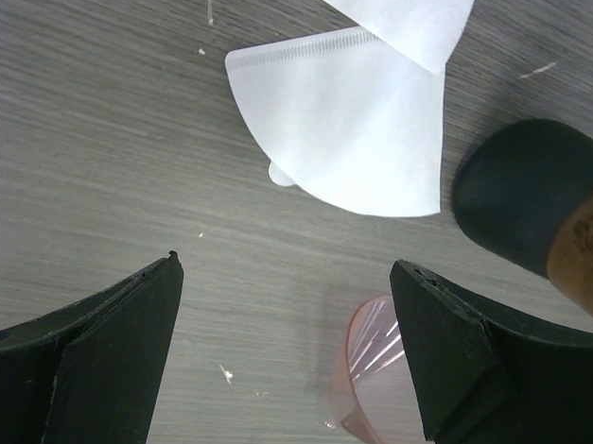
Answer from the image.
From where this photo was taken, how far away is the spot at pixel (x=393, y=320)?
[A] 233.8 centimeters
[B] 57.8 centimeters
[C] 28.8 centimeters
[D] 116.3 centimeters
C
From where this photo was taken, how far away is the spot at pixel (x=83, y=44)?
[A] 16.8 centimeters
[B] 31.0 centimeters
A
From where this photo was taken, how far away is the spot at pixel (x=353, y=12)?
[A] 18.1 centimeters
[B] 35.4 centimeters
A
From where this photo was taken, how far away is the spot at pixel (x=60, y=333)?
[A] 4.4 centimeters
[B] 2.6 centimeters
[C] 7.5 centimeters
C
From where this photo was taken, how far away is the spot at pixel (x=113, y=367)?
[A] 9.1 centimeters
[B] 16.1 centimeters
A
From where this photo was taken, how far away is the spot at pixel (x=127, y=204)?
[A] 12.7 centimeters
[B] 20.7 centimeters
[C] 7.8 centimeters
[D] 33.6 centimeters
B
